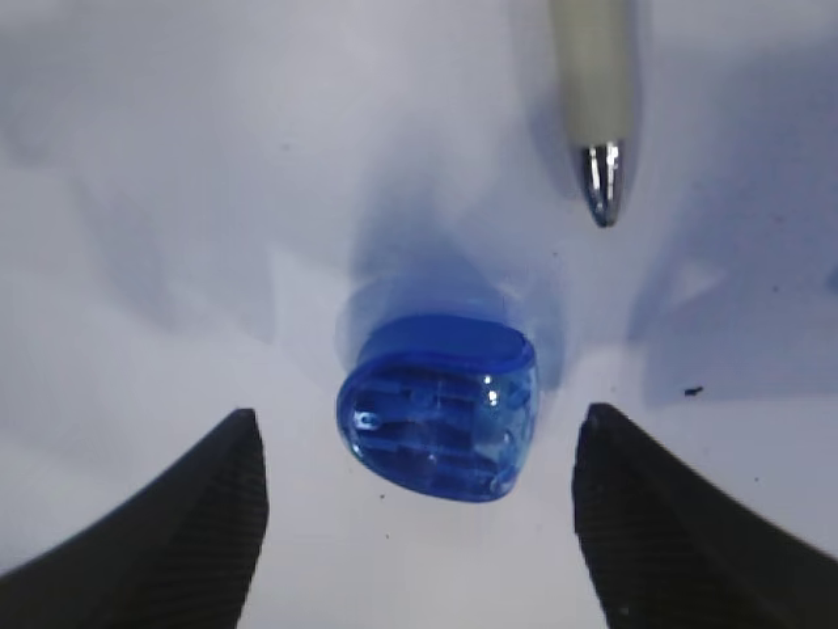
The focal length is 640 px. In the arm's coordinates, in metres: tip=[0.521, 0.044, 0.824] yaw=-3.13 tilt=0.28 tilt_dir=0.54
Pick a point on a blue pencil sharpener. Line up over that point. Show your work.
Blue pencil sharpener: pixel (439, 413)
Where the gripper would land: (421, 405)
Gap right in the image: about 0.004 m
Gap up in the image: about -0.002 m
Image right, in the arm's axes = (cos(yaw), sin(yaw)) = (cos(-3.13), sin(-3.13)) = (-1.000, -0.012)
Image up, in the arm's axes = (-sin(yaw), cos(yaw)) = (0.012, -1.000)
Move = gap right * image right + gap up * image up = 0.004 * (-1.000, -0.012) + (-0.002) * (0.012, -1.000) = (-0.004, 0.002) m
New position = tip + move = (0.521, 0.044) + (-0.004, 0.002) = (0.517, 0.046) m
Distance to move = sqrt((-0.004)^2 + 0.002^2) = 0.004 m
Lined up before moving (within 0.02 m)? 0.004 < 0.02, so yes
